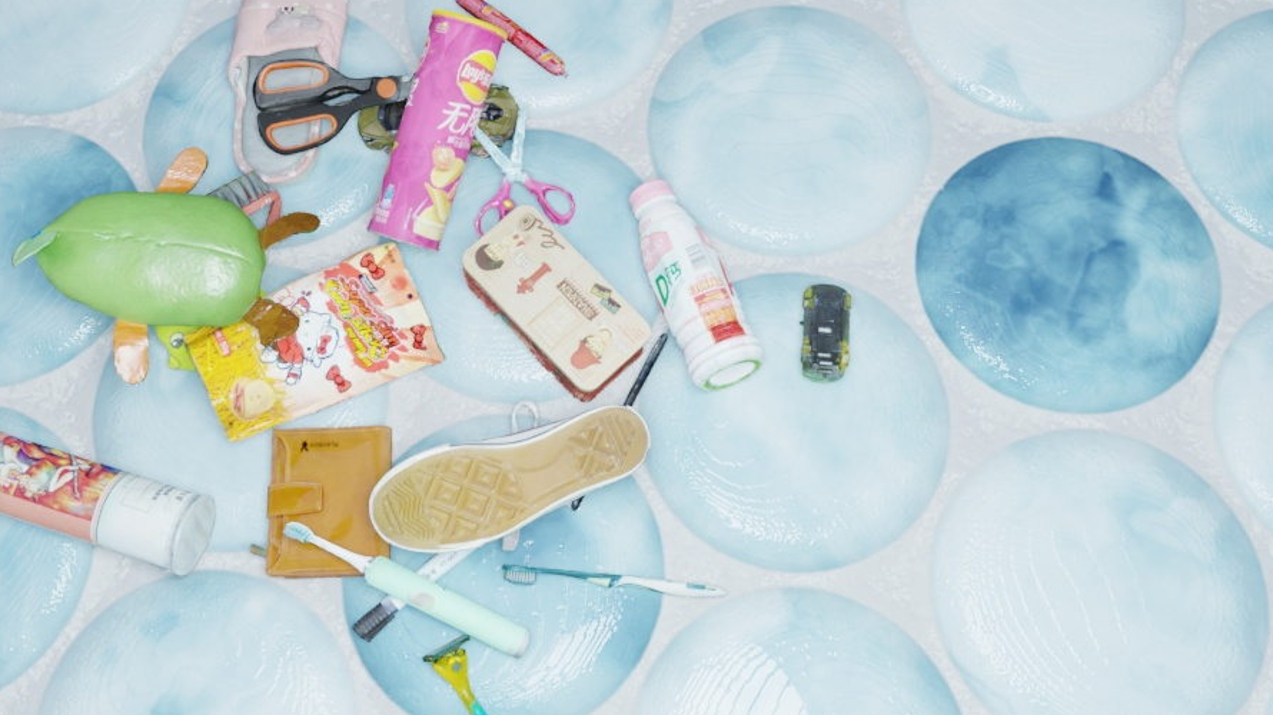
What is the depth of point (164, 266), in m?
1.094
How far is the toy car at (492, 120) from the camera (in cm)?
126.0
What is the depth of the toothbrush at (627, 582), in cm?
110.6
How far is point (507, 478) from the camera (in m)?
1.063
